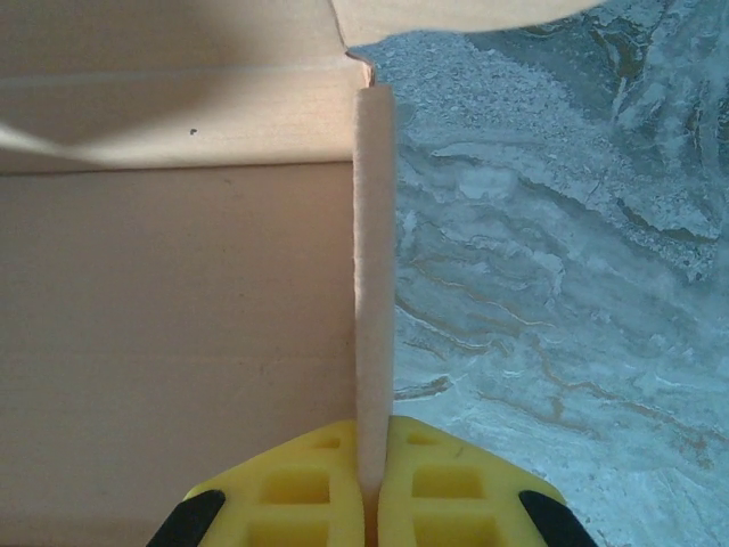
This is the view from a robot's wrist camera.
the point at [377, 377] depth from viewpoint: 0.066 metres
the point at [541, 73] depth from viewpoint: 0.200 metres
the point at [601, 400] depth from viewpoint: 0.172 metres
the point at [90, 466] depth from viewpoint: 0.115 metres
the point at [647, 286] depth from viewpoint: 0.178 metres
the point at [448, 492] depth from viewpoint: 0.072 metres
the point at [647, 286] ↔ the point at [541, 73] distance: 0.104 metres
